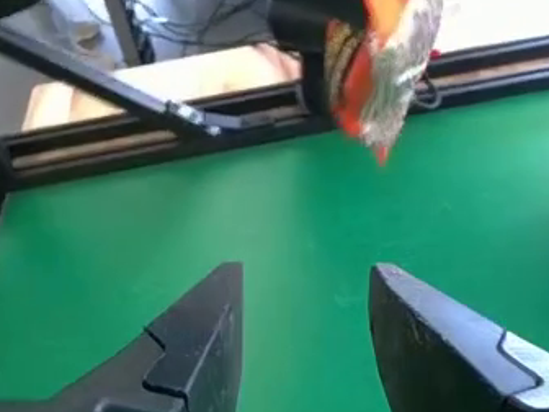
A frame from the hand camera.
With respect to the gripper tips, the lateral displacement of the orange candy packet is 0.011 meters to the right.
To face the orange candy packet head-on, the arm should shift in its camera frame up.
